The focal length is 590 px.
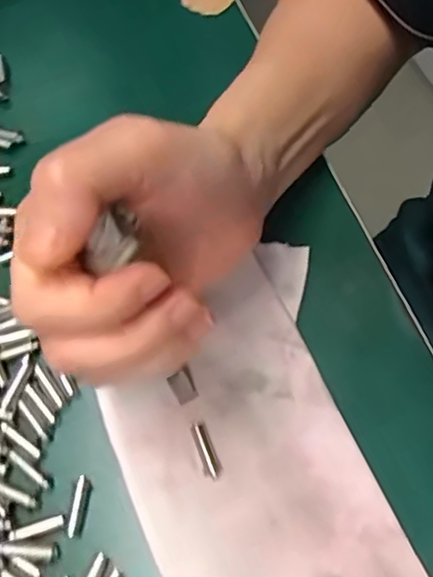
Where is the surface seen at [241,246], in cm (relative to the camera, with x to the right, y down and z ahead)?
(1.0, -1.6, 22.1)

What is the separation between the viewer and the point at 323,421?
0.789 feet

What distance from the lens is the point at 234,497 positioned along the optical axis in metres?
0.227

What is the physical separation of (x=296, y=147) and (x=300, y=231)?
44 mm

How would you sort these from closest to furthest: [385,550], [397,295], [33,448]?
[385,550] → [33,448] → [397,295]

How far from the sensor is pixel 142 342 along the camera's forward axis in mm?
178

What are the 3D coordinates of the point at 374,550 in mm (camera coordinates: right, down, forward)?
(58, 96, 217)

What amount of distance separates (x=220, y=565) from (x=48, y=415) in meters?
0.089

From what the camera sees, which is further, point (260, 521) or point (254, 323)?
point (254, 323)

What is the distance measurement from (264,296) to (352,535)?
4.05 inches

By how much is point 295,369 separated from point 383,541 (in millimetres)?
72

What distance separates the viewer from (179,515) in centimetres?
22.4

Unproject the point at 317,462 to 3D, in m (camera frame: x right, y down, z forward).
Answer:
(0.040, 0.069, 0.234)

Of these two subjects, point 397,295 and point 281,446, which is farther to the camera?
point 397,295

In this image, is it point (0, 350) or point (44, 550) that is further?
point (0, 350)

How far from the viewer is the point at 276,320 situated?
0.853 ft

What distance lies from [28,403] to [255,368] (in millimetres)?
94

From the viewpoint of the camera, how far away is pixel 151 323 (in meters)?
0.177

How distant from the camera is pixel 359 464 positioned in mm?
232

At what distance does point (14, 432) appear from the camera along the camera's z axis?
24.2 centimetres

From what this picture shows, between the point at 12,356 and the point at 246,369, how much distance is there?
0.101m

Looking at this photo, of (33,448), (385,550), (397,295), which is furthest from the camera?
(397,295)

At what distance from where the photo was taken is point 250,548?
8.60 inches
